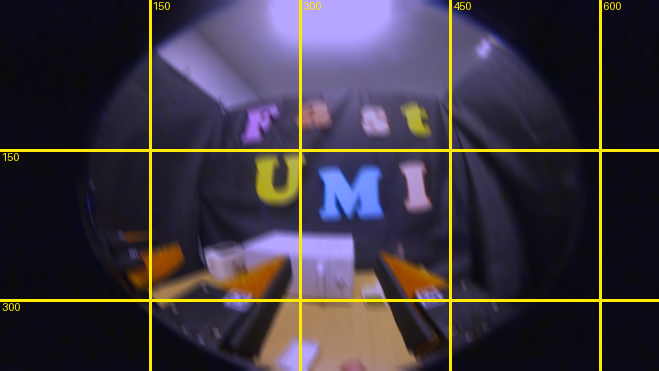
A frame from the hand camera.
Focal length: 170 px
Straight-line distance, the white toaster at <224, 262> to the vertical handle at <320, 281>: 41.5 cm.
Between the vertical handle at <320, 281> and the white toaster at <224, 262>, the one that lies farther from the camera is the white toaster.
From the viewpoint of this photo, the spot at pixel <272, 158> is 93.8 cm away.
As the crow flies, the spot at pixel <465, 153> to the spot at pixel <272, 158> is 116.1 cm.
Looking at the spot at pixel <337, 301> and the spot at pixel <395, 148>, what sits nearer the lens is the spot at pixel <337, 301>.
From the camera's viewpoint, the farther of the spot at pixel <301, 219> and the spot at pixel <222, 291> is the spot at pixel <301, 219>.
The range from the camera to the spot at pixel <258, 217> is 89.1 cm.
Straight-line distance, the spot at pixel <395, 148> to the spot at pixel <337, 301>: 89.9 cm.
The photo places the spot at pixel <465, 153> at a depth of 71.0 cm.
